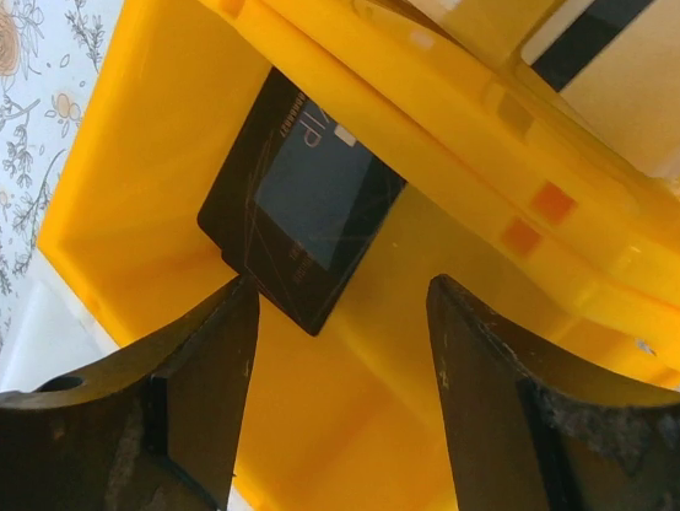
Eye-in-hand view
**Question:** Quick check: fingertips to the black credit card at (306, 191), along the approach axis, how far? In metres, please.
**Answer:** around 0.055 metres

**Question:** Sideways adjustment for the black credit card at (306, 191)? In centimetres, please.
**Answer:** left: 1.4 centimetres

